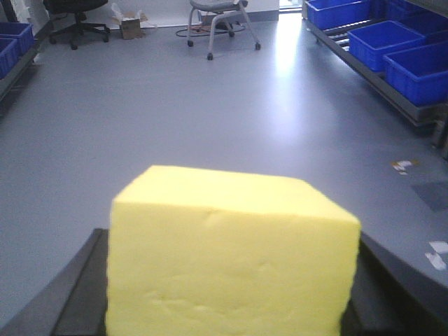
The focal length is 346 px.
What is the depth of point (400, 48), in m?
2.059
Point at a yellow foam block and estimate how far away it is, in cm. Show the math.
Location: (231, 238)
Edge pixels: (108, 249), (357, 258)
Apparent span = sqrt((357 - 108)^2 + (258 - 249)^2) = 249 px
True span: about 5.8 cm
Distance from the camera = focal length * true span / apparent span = 346 * 5.8 / 249 = 8.1 cm
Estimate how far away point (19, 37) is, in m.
2.575
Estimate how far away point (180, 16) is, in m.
3.896
